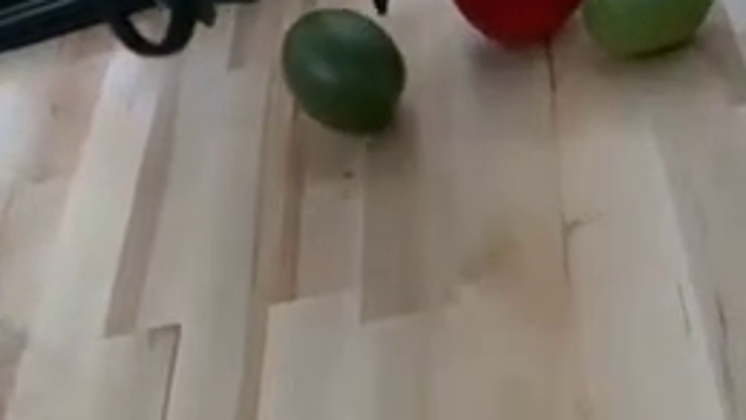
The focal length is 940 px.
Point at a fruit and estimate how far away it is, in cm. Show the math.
Position in the image: (338, 56)
Opposite edges: (283, 50), (401, 89)
Size in the image = √((401 − 283)² + (89 − 50)²) = 124 px
True size ≈ 5.9 cm
Depth = focal length × true size ÷ size in the image = 940 × 5.9 ÷ 124 = 44.7 cm
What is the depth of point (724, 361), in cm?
33.0
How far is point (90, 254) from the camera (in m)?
0.484
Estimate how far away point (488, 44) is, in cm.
47.6
